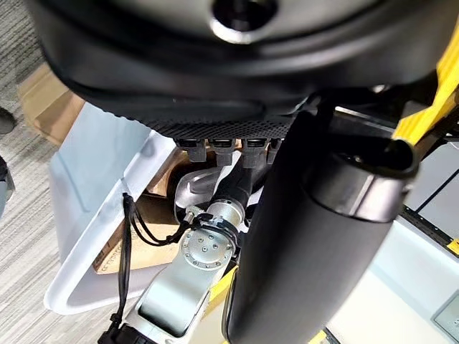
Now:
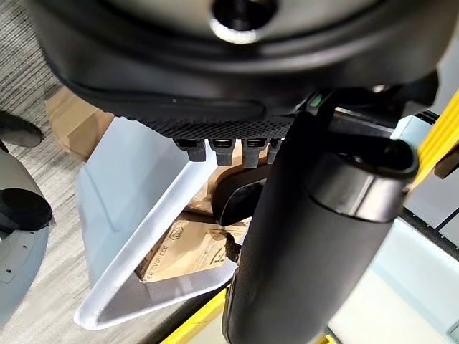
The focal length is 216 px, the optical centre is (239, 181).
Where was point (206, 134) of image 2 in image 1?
on the gripper
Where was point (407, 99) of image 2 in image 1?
on the gripper
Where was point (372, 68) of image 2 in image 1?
on the gripper
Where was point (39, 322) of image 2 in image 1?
[20, 323]
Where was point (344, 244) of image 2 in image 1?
on the gripper
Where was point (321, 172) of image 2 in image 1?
on the gripper
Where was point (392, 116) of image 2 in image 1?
on the gripper
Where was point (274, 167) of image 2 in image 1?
on the gripper
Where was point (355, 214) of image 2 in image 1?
on the gripper
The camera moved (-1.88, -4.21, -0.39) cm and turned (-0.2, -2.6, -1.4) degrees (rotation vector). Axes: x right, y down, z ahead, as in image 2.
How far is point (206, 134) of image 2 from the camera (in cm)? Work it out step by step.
In image 1: it moves with the camera, so can't triangulate
Depth ≈ 9.6 cm
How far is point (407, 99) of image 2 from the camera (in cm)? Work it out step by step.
In image 1: it moves with the camera, so can't triangulate
Depth ≈ 4.9 cm
